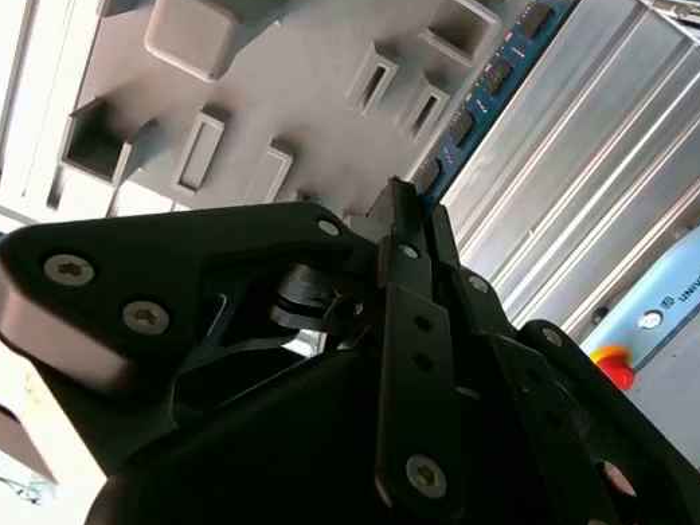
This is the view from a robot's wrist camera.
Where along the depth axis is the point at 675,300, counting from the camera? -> 377 millimetres
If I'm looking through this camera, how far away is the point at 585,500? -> 74 millimetres
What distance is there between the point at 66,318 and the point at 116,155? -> 312 millimetres
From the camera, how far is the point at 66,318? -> 71 millimetres
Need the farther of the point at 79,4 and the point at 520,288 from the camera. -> the point at 520,288
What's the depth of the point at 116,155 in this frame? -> 351 millimetres
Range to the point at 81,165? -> 325 millimetres
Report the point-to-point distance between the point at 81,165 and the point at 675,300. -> 411 millimetres
